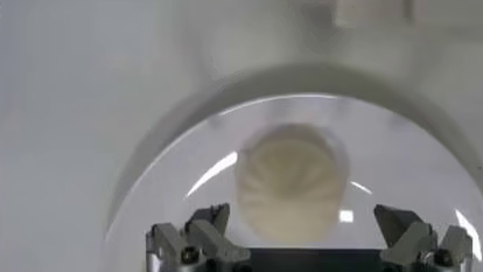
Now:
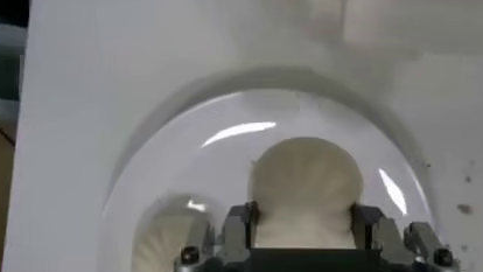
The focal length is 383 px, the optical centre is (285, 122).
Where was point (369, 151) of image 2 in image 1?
[417, 159]
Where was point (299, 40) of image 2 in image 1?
[321, 31]
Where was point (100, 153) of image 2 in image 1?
[95, 183]
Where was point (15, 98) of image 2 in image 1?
hidden
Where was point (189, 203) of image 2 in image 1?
hidden
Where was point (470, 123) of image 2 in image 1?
out of view
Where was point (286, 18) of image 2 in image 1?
[304, 5]
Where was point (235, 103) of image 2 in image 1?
[250, 113]
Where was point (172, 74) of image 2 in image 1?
[172, 83]
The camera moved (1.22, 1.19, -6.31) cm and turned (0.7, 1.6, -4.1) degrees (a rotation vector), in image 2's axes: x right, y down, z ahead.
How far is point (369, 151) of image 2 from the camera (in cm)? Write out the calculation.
Same point in image 1: (417, 159)
Lens distortion: small
Corrected for the turn = (417, 159) rotated by (-0.7, -1.6, 4.1) degrees = (402, 172)
Disparity in x = 402 - 369 = 33 px
Pixels from centre = 402 - 285 = 117 px
Depth = (focal length * move right - pixels from centre * move ahead) / disparity = (383 * 1.22 - 117 * (-6.31)) / 33 = (467.26 - (-738.27)) / 33 = 1205.53 / 33 = 36.5 cm
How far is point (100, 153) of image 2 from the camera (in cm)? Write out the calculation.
Same point in image 1: (95, 183)
Lens distortion: small
Corrected for the turn = (95, 183) rotated by (-0.7, -1.6, 4.1) degrees = (77, 174)
Disparity in x = 77 - 100 = -23 px
Pixels from centre = 77 - 285 = -208 px
Depth = (focal length * move right - pixels from centre * move ahead) / disparity = (383 * 1.22 - (-208) * (-6.31)) / (-23) = (467.26 - 1312.48) / (-23) = -845.22 / (-23) = 36.7 cm
